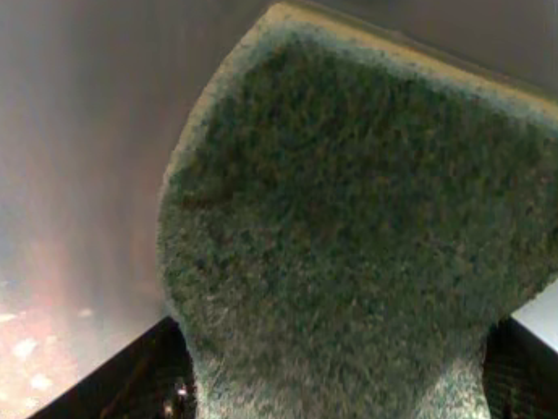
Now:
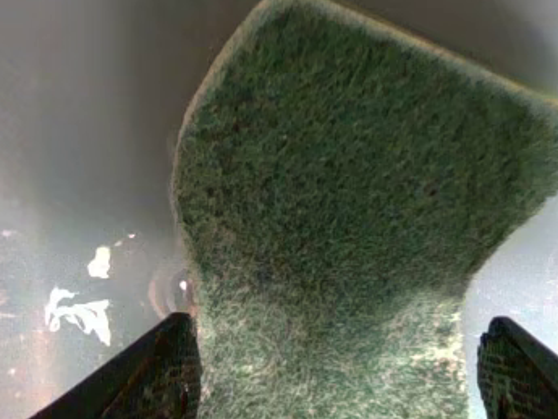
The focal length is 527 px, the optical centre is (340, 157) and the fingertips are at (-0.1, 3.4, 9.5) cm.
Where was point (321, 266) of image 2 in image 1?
[339, 350]
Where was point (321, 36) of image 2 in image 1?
[328, 79]
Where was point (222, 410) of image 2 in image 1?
out of view
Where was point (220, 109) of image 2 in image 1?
[205, 171]
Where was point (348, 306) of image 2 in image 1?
[375, 395]
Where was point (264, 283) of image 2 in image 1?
[272, 366]
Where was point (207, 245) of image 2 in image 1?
[203, 323]
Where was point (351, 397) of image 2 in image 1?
out of view
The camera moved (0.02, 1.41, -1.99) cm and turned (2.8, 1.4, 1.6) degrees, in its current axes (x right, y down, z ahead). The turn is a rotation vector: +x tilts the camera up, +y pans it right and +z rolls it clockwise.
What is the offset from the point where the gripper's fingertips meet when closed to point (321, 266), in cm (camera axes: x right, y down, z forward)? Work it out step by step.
In image 1: (339, 350)
Lens distortion: small
Without the rotation = (339, 350) rotated by (-2.8, -1.4, -1.6) degrees = (332, 380)
Disparity in y = 380 − 266 = 114 px
Pixels from centre = 380 − 157 = 223 px
Depth = (focal length × move down − pixels from centre × move ahead) / disparity = (527 × 1.41 − 223 × (-1.99)) / 114 = (743.07 − (-443.77)) / 114 = 1186.84 / 114 = 10.4 cm
Right of the camera = (x − centre x) × depth / focal length = (321 − 340) × 10.4 / 527 = -0.4 cm
Down from the camera = (y − centre y) × depth / focal length = (266 − 157) × 10.4 / 527 = 2.2 cm
From the fingertips = (right, down, depth) − fingertips = (-0.4, 2.2, 10.4) − (-0.1, 3.4, 9.5) = (-0.3, -1.2, 0.9) cm
Would closing now pinch that exact spot? maybe
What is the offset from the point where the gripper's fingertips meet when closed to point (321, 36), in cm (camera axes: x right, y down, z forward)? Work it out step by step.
In image 1: (328, 79)
Lens distortion: small
Without the rotation = (328, 79) rotated by (-2.8, -1.4, -1.6) degrees = (313, 106)
Disparity in y = 106 − 36 = 70 px
Pixels from centre = 106 − 157 = -51 px
Depth = (focal length × move down − pixels from centre × move ahead) / disparity = (527 × 1.41 − (-51) × (-1.99)) / 70 = (743.07 − 101.49) / 70 = 641.58 / 70 = 9.2 cm
Right of the camera = (x − centre x) × depth / focal length = (321 − 340) × 9.2 / 527 = -0.3 cm
Down from the camera = (y − centre y) × depth / focal length = (36 − 157) × 9.2 / 527 = -2.1 cm
From the fingertips = (right, down, depth) − fingertips = (-0.3, -2.1, 9.2) − (-0.1, 3.4, 9.5) = (-0.2, -5.5, -0.3) cm
Would closing now pinch that exact spot? no
